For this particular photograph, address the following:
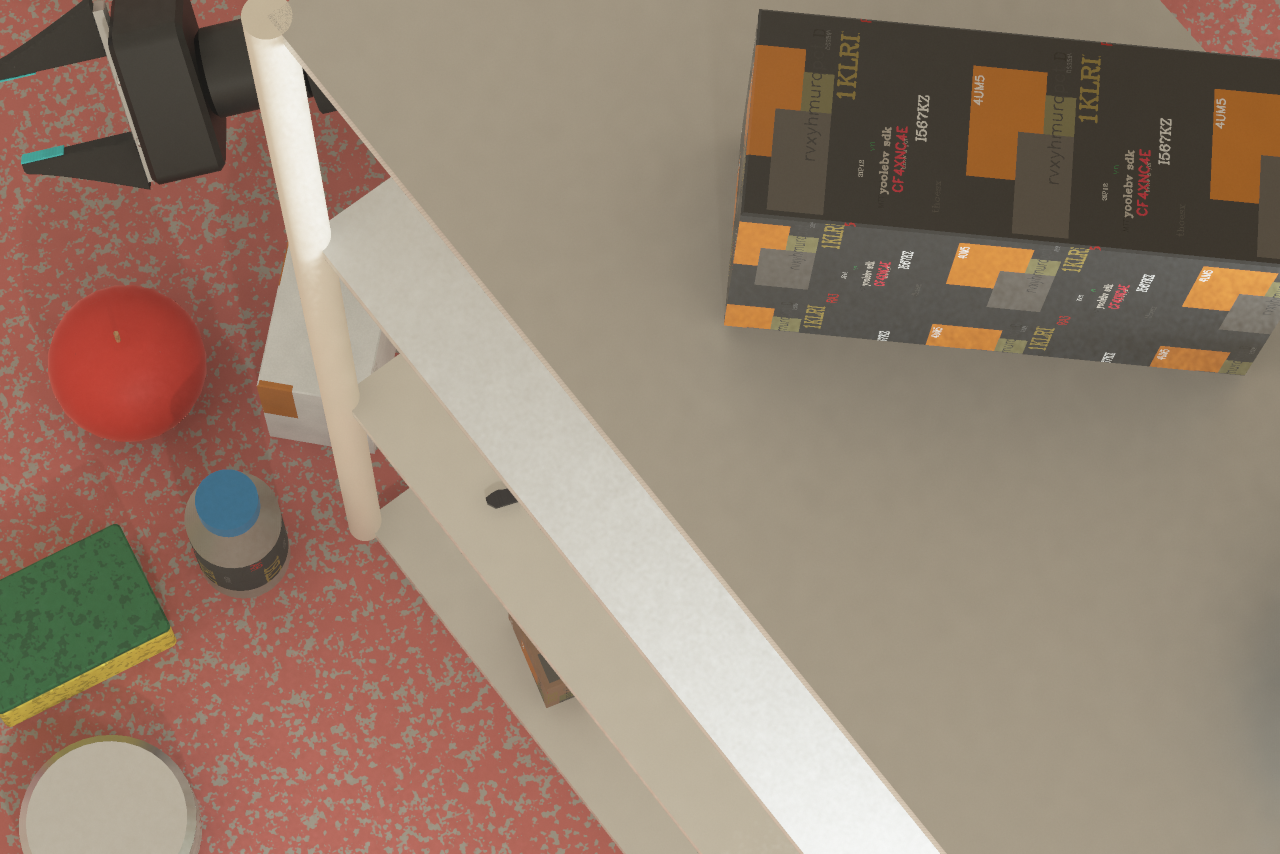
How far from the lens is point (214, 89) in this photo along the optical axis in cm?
159.7

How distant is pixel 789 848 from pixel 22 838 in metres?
0.398

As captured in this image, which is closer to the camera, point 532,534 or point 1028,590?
point 1028,590

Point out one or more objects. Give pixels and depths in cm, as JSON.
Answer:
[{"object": "box", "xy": [1008, 193], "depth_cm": 96.9}]

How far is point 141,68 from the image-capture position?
1580 mm

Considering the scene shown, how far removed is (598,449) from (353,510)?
0.383 metres

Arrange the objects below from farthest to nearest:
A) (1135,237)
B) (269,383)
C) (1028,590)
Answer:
(269,383) → (1028,590) → (1135,237)

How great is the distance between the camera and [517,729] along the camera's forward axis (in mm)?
1641

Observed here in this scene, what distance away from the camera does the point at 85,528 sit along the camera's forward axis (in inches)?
65.60

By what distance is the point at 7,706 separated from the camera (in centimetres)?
160.2

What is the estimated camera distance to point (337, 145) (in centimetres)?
173.2

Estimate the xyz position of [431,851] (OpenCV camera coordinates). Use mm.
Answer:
(-102, 208, 1622)

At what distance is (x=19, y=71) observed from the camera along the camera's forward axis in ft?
5.255

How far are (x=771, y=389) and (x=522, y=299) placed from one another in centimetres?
8.5

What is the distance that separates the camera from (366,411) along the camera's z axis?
4.821 feet

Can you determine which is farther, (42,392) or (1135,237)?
(42,392)

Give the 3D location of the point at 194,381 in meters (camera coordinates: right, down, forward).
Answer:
(-0.221, -0.023, 1.641)

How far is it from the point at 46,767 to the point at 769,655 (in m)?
0.498
